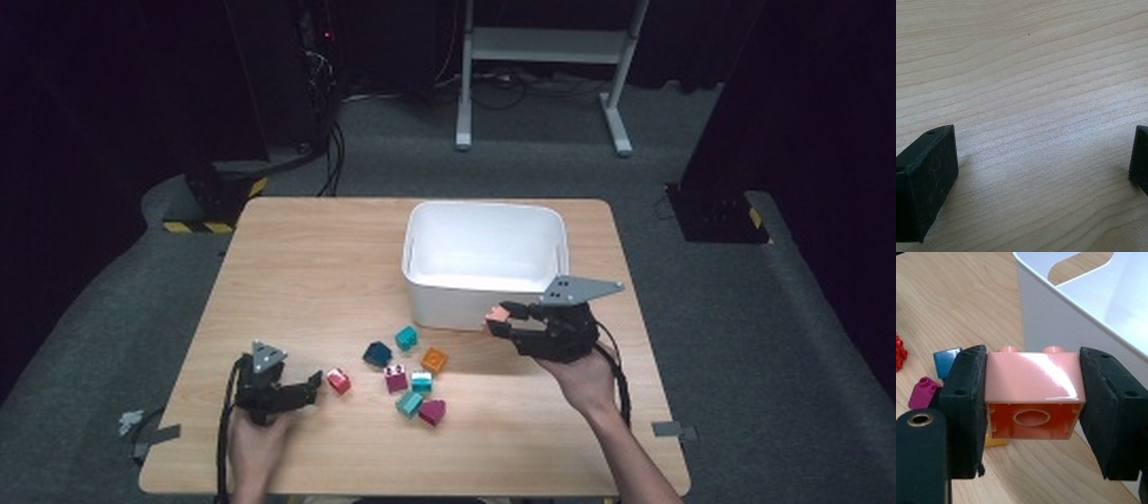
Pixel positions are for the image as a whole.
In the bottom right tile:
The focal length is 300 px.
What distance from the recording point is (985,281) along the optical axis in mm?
462

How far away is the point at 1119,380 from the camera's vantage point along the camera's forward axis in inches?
3.25

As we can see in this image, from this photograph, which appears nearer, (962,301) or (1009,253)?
(962,301)

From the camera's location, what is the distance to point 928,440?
6.4cm

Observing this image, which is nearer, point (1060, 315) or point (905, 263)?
point (1060, 315)

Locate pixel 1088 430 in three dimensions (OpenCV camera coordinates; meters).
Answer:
(0.021, 0.016, 0.096)

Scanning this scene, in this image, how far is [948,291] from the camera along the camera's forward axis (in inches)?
17.84

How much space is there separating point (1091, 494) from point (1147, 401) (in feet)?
0.644

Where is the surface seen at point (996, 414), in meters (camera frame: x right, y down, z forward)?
(-0.009, 0.012, 0.104)

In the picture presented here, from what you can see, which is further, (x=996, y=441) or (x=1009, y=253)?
(x=1009, y=253)

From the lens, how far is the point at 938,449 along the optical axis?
61 mm

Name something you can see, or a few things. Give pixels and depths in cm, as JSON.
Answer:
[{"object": "shiny pink plastic building block", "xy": [1034, 394], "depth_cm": 9.8}]

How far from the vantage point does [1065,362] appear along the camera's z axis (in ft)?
0.357

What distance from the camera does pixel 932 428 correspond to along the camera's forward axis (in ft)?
0.222

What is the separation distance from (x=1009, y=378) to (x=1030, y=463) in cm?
18.2

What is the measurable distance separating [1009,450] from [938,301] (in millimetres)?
266

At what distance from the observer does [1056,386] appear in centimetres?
10.0

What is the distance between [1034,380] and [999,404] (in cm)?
1.4
